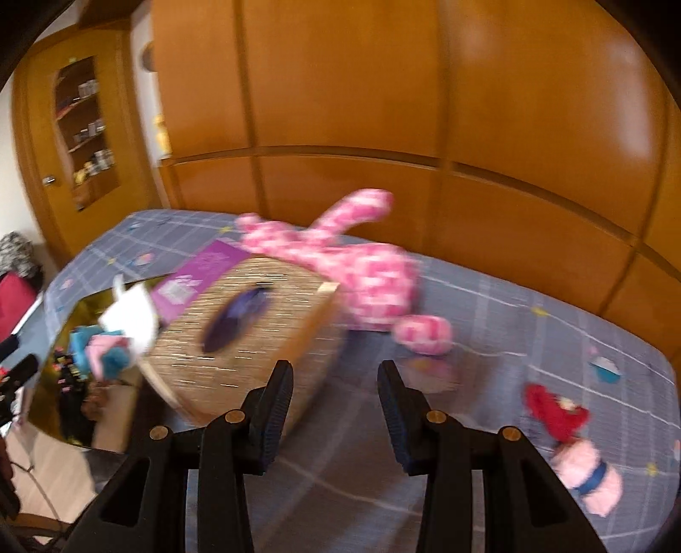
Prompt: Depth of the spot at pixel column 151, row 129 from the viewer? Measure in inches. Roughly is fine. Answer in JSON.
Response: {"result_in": 50}

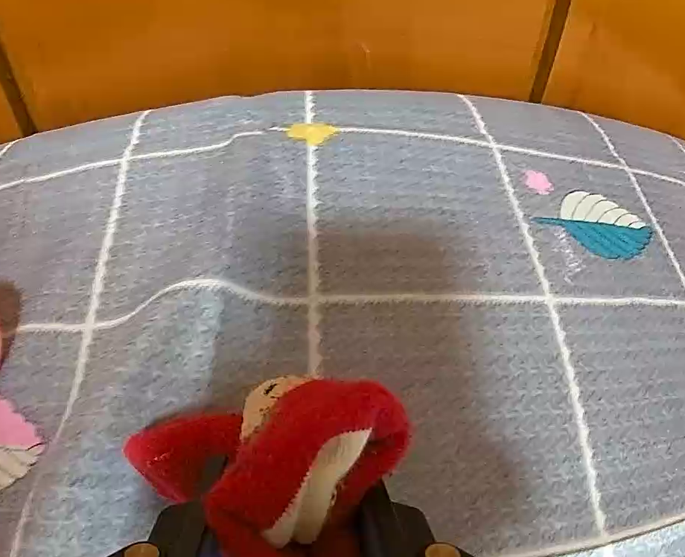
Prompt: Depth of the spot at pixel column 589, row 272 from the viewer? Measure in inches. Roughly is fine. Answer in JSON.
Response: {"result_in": 8}

